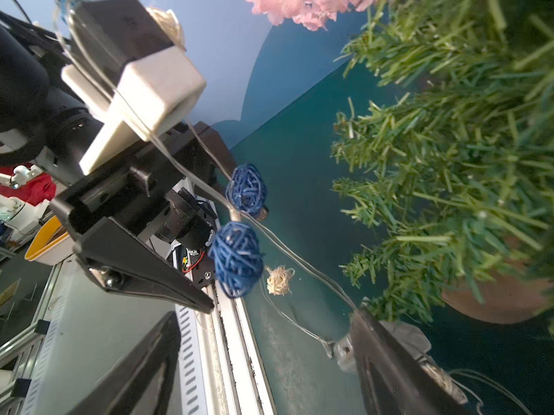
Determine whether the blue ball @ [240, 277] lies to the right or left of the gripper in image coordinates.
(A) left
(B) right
A
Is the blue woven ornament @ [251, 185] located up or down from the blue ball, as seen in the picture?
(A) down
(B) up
B
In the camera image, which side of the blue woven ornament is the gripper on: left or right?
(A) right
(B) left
A
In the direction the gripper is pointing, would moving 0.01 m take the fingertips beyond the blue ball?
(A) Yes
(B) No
B
